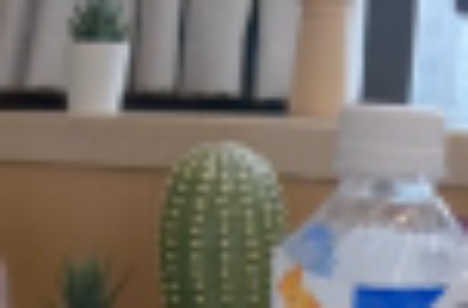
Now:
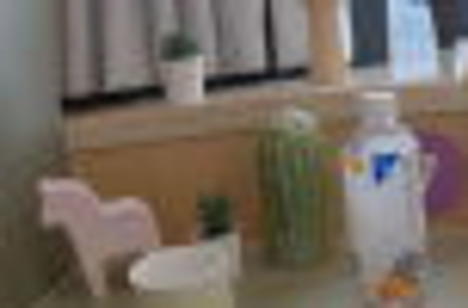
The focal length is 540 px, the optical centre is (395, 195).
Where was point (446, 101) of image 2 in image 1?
out of view
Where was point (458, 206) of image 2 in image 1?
out of view
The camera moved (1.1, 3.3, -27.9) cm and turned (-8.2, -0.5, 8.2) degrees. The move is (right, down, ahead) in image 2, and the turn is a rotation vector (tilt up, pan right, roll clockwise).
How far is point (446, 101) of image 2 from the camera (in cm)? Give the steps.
Match in image 1: out of view, so can't triangulate
Estimated depth ~ 67.7 cm
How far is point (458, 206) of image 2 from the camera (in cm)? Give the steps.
Match in image 1: out of view, so can't triangulate
Estimated depth ~ 71.8 cm
